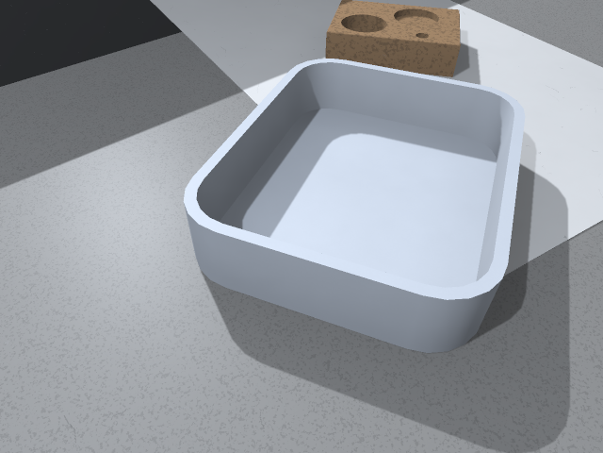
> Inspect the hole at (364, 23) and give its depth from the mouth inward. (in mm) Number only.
12
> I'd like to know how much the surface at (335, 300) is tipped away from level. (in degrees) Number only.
90
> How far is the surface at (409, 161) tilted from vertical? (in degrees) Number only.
90
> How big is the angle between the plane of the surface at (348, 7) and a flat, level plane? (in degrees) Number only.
0
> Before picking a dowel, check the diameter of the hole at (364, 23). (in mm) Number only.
41
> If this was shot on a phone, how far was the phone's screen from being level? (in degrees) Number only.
46
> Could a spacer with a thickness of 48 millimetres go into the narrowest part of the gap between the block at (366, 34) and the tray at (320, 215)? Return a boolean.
True
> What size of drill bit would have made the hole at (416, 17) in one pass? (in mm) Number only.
41
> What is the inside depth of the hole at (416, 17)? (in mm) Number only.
6
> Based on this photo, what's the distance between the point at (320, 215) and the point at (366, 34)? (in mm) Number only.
207
